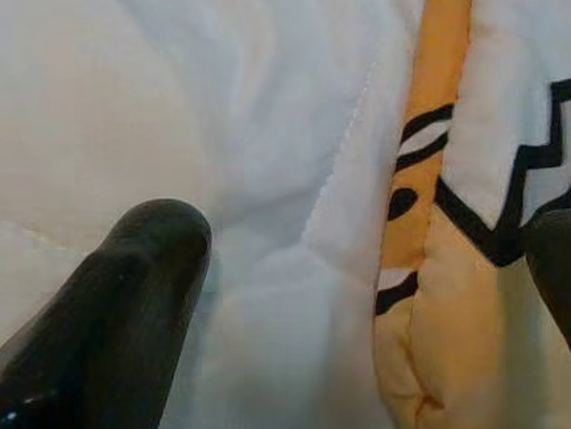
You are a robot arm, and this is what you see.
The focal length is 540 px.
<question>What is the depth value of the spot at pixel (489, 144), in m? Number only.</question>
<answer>0.128</answer>
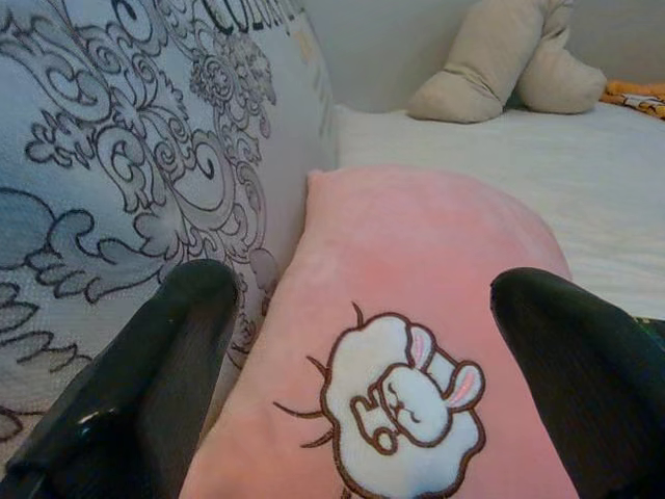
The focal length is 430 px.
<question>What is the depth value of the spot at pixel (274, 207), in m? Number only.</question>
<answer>0.322</answer>
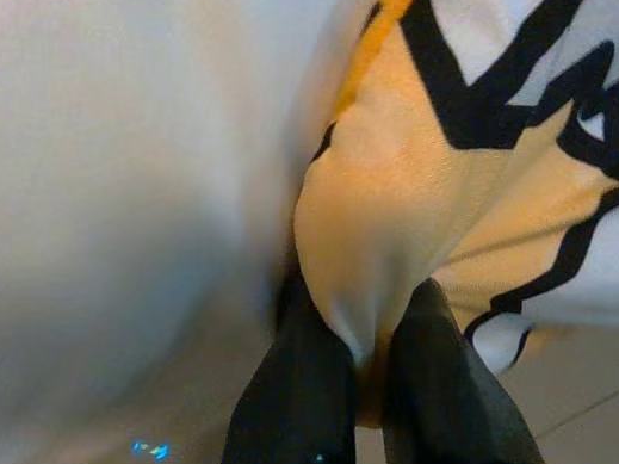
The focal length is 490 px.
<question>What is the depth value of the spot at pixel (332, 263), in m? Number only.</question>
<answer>0.067</answer>
